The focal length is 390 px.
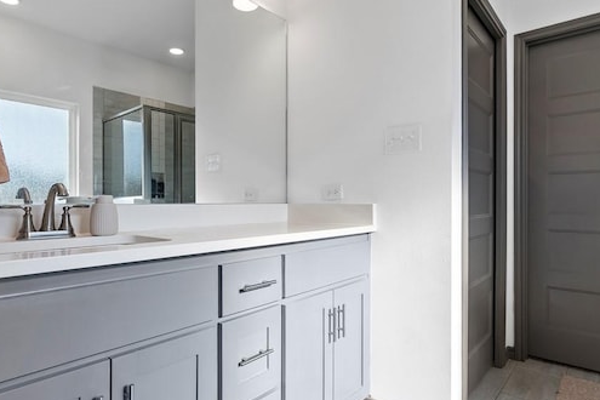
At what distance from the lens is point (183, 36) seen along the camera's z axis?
176 centimetres

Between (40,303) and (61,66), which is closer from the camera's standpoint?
(40,303)

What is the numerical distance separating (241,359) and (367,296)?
77 centimetres

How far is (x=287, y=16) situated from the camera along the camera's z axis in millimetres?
2189

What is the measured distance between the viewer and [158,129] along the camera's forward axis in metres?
1.66

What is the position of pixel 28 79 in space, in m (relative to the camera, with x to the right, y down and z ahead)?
(-0.91, -0.40, 1.30)

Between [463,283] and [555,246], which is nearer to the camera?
[463,283]

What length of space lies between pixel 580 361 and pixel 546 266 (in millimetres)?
561

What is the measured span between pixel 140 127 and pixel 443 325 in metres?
1.48

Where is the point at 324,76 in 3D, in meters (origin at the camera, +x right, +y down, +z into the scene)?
(0.12, -0.63, 2.00)

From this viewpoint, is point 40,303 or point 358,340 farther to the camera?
point 358,340

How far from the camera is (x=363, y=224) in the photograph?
180 centimetres

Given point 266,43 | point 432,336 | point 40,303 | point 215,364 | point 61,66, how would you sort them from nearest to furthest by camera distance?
point 40,303 < point 215,364 < point 61,66 < point 432,336 < point 266,43

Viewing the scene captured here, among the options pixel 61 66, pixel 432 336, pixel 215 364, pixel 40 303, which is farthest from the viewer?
pixel 432 336

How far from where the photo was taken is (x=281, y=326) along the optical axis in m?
1.38

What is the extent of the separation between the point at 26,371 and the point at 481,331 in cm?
207

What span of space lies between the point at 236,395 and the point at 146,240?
1.95ft

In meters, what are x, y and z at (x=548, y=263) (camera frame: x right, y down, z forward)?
(1.49, 0.38, 2.37)

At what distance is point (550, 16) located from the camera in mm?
2278

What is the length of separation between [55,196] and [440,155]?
1.43 meters

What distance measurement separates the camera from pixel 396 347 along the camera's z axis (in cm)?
174

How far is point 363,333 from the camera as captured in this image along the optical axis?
5.83 feet

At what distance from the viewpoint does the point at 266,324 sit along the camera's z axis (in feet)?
4.30
